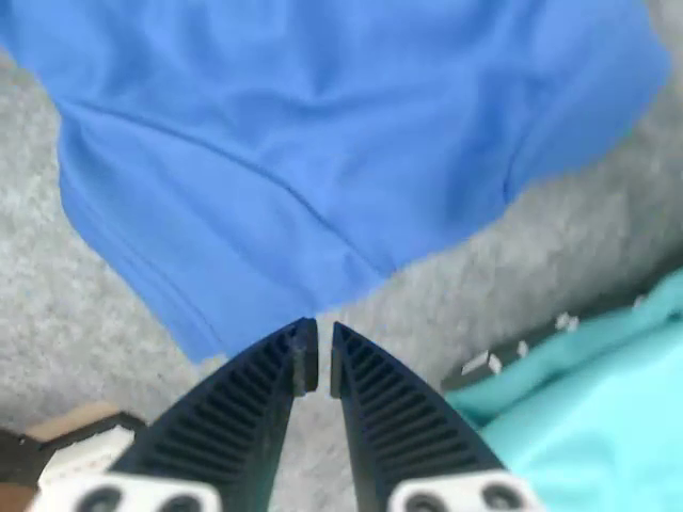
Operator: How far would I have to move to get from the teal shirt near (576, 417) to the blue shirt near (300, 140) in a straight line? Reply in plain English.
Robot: A string stretched from the teal shirt near (576, 417) to the blue shirt near (300, 140) would measure 155 millimetres.
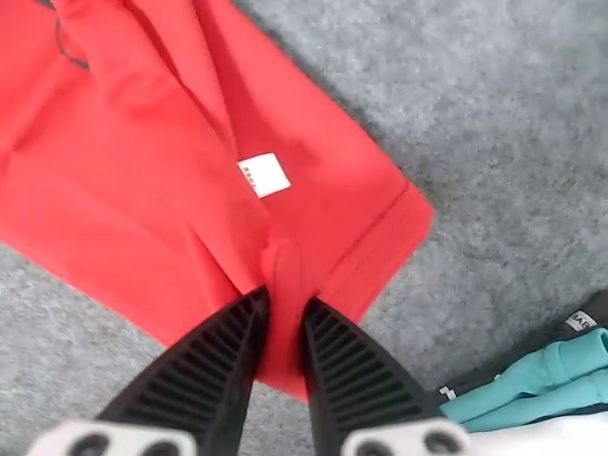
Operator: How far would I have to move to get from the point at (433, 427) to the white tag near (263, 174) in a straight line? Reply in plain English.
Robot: A string stretched from the point at (433, 427) to the white tag near (263, 174) would measure 127 millimetres.
